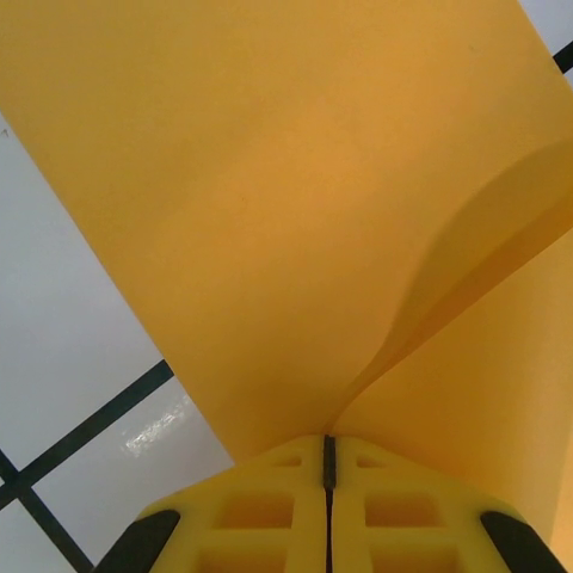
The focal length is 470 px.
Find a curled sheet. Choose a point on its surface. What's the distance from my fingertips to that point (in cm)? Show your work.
Where the fingertips would meet: pixel (330, 461), depth ≈ 9.4 cm
Curled sheet: pixel (340, 202), depth ≈ 9.2 cm
Forward = object depth - fingertip depth = 9.2 - 9.4 = -0.2 cm
Right of the fingertips ≈ 0.2 cm
Down from the fingertips ≈ -5.1 cm
Straight-line distance = sqrt(forward^2 + right^2 + down^2) = sqrt((-0.2)^2 + 0.2^2 + (-5.1)^2) = 5.1 cm
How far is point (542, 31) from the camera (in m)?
0.089
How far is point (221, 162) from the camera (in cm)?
9.2
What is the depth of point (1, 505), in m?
0.099
